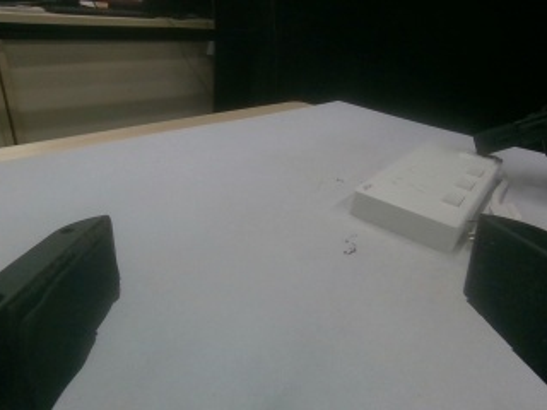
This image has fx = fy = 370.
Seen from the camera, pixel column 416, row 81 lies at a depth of 85.0 cm.
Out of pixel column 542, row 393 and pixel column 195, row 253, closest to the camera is pixel column 542, row 393.
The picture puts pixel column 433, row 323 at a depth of 22.5 cm.
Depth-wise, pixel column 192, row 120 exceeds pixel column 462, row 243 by 28.7 cm.
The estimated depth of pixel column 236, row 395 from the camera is 17.0 cm.
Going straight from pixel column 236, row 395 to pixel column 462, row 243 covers 22.6 cm.
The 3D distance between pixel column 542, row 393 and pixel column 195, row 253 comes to 20.9 cm.
